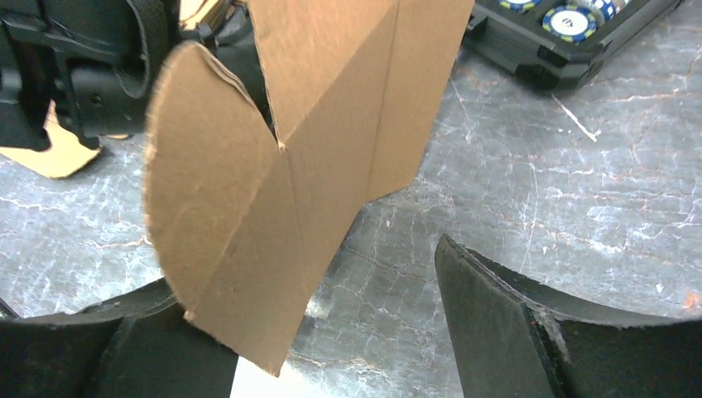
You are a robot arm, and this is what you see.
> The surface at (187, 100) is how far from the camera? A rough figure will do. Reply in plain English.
Maybe 7cm.
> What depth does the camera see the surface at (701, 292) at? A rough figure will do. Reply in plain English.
Its depth is about 24cm.
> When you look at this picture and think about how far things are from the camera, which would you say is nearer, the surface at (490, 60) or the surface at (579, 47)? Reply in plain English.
The closer one is the surface at (579, 47).
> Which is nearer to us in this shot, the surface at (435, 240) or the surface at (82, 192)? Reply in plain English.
That's the surface at (435, 240).
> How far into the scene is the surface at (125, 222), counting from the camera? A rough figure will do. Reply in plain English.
About 34cm.
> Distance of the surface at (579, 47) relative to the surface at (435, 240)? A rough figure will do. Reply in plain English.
I'd say 18cm.
